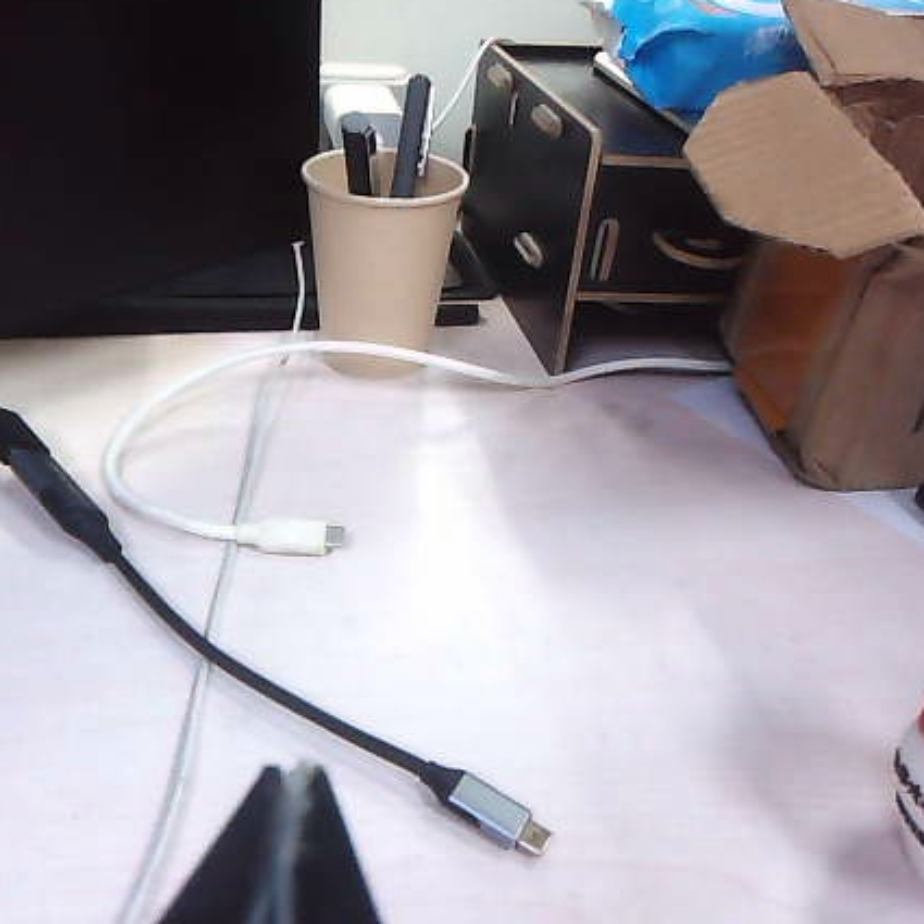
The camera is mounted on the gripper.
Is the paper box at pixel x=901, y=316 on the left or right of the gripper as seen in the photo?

right

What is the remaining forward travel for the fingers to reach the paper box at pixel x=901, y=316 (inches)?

10.4

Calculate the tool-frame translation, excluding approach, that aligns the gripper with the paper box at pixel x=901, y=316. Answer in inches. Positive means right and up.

[7.4, -2.6]

